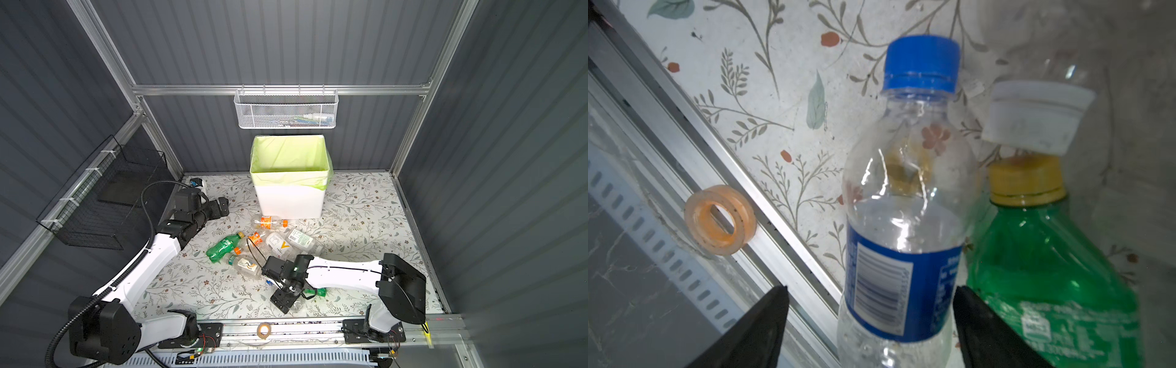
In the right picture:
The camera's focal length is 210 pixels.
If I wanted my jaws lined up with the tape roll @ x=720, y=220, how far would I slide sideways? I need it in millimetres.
115 mm left, more or less.
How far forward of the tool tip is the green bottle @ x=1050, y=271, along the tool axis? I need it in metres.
About 0.005 m.
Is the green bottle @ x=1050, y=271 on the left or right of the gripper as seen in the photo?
Right, no doubt.
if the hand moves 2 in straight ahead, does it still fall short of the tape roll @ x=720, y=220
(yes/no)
yes
